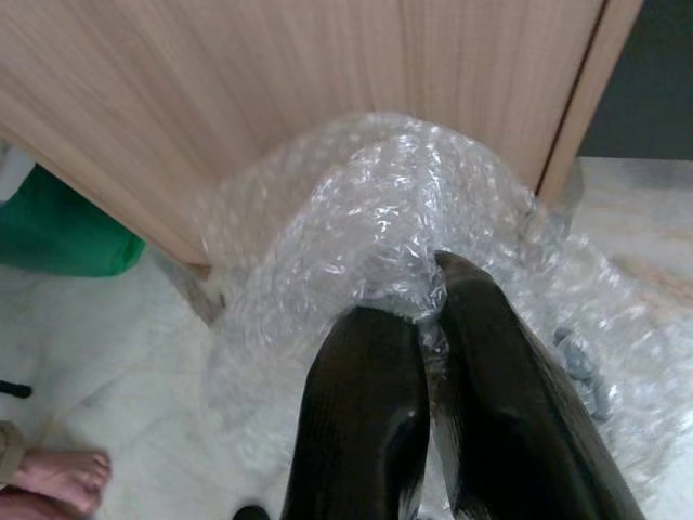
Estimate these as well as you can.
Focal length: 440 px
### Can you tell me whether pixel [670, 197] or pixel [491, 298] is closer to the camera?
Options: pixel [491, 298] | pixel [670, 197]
pixel [491, 298]

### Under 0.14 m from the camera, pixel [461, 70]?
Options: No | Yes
No

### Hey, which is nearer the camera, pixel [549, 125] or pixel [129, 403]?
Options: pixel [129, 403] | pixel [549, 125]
pixel [549, 125]

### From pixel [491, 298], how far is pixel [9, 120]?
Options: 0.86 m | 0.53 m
0.53 m

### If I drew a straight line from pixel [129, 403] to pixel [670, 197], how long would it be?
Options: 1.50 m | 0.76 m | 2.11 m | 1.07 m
1.07 m

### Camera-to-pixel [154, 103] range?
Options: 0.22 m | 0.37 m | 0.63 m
0.37 m

